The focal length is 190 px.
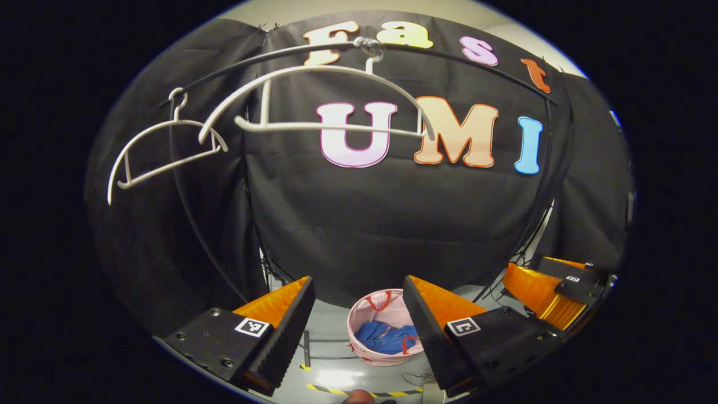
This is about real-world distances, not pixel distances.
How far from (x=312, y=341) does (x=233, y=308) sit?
0.45m

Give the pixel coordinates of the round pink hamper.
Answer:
(360, 312)

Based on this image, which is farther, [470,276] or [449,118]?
[470,276]

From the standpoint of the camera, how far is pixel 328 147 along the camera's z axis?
0.62 m

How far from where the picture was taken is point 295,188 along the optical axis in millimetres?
689

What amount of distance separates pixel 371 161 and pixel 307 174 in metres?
0.24

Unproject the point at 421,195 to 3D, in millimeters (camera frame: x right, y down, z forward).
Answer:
(223, -29, 635)

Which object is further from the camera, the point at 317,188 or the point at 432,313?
the point at 317,188

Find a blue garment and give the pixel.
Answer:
(386, 336)

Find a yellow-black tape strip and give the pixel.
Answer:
(336,392)

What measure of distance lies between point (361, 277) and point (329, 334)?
1.429 feet

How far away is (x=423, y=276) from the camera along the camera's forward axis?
2.661 ft

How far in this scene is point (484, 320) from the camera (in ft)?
0.18

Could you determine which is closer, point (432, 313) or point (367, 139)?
point (432, 313)

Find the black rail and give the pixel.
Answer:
(470,59)

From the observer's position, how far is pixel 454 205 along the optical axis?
643 millimetres

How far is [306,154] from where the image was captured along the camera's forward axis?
636mm

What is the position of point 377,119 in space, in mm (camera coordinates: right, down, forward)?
(61, -311, 559)

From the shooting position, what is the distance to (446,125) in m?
0.51

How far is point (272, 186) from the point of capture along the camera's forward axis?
0.70 m

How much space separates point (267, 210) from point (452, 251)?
84.6 centimetres
